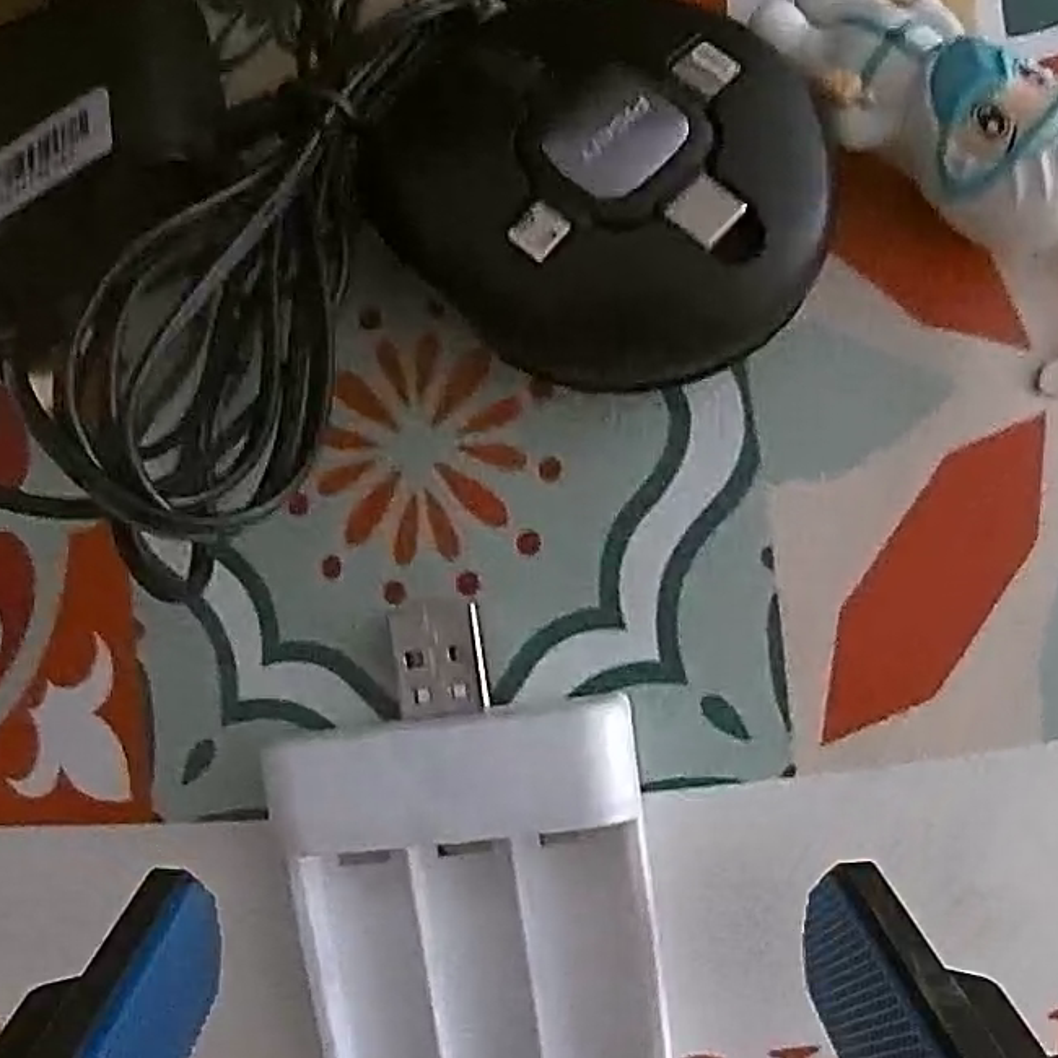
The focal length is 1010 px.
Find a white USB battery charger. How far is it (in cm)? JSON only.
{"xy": [461, 847], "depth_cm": 13.0}
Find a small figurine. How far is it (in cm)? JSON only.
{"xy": [1003, 148], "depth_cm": 10.1}
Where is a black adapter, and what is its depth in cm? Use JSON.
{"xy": [82, 119], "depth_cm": 11.0}
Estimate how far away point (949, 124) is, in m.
0.104
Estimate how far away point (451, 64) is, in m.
0.112
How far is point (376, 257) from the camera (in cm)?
13.7
